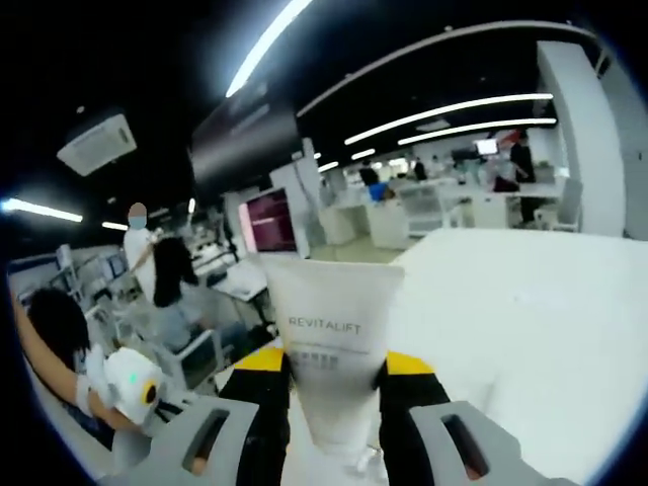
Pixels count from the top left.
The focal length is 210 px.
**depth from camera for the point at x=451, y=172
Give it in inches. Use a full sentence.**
The estimated depth of the point at x=451, y=172 from the camera is 159 inches.

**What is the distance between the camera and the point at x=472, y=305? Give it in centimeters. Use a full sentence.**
Measured from the camera, the point at x=472, y=305 is 43 centimeters away.

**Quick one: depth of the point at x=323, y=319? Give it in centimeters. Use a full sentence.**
From where the picture was taken, the point at x=323, y=319 is about 8 centimeters away.

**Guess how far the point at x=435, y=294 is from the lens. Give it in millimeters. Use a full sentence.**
The depth of the point at x=435, y=294 is 523 millimeters.

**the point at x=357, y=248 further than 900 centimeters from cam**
no

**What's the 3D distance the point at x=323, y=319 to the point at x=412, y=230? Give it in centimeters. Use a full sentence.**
A string stretched from the point at x=323, y=319 to the point at x=412, y=230 would measure 208 centimeters.

